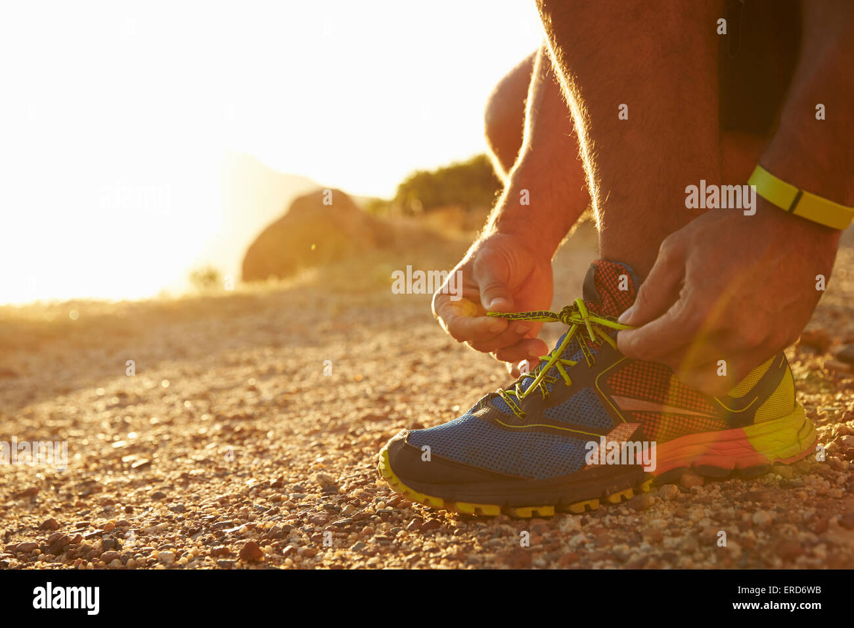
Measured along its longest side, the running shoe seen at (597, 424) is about twenty-nine centimetres.
